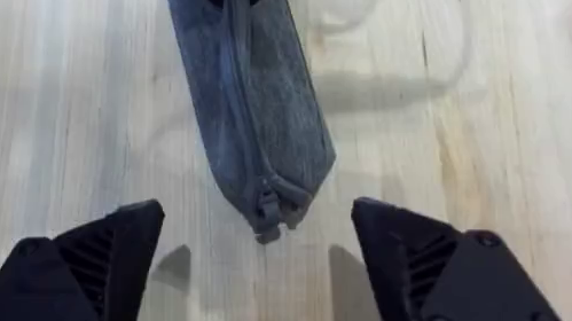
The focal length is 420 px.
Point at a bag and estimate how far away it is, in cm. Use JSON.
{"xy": [256, 108], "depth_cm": 23.1}
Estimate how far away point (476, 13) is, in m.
0.34
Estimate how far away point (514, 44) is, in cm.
33.1
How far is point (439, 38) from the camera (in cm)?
33.1
